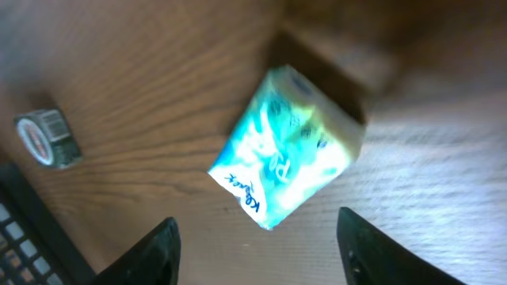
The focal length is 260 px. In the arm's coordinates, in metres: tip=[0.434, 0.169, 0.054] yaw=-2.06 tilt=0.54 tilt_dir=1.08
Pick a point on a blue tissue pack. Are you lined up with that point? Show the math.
Blue tissue pack: at (284, 146)
Spot straight below the gripper: (283, 195)
Error right in the picture ≈ -0.002 m
Error up in the picture ≈ 0.024 m
Picture right, in the arm's axes = (cos(yaw), sin(yaw)) = (cos(-2.06), sin(-2.06)) = (-0.470, -0.883)
Picture up, in the arm's axes = (-sin(yaw), cos(yaw)) = (0.883, -0.470)
Move = error right × picture right + error up × picture up = -0.002 × (-0.470, -0.883) + 0.024 × (0.883, -0.470) = (0.022, -0.010) m
Goal = tip + move = (0.434, 0.169) + (0.022, -0.010) = (0.456, 0.159) m
Length of the move = √(0.022² + (-0.010)²) = 0.024 m
Lined up (within 0.02 m)? 0.024 ≥ 0.02, so no
